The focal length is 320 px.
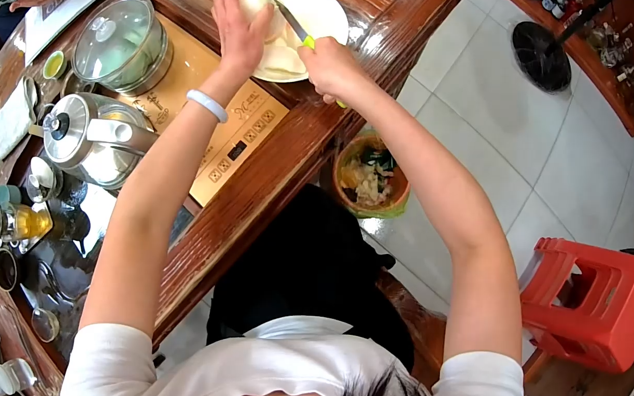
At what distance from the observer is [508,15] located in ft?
3.49

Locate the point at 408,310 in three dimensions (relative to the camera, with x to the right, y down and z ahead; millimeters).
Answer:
(137, 165, 436)

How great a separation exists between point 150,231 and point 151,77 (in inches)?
12.33

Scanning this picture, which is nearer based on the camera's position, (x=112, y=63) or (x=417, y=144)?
(x=417, y=144)

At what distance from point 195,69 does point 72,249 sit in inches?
16.02

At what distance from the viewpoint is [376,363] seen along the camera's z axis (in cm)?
24.8

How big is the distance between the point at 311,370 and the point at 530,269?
3.881ft

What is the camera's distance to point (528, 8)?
1.04 metres

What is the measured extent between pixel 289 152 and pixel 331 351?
10.28 inches

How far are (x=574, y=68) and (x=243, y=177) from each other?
5.086ft

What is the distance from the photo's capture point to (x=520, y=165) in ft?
3.51

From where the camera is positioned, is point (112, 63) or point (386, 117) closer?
point (386, 117)

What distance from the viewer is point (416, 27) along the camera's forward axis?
436 mm

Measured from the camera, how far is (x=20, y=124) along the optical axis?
40.9cm

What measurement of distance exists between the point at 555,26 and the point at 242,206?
5.118 ft

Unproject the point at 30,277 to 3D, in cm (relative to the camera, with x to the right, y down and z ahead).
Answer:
(-56.9, 17.7, 43.3)

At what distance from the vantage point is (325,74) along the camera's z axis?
1.048ft

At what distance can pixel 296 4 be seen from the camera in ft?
1.36

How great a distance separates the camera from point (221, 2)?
1.099 feet

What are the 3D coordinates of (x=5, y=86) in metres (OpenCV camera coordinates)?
(-0.732, -0.257, 0.441)
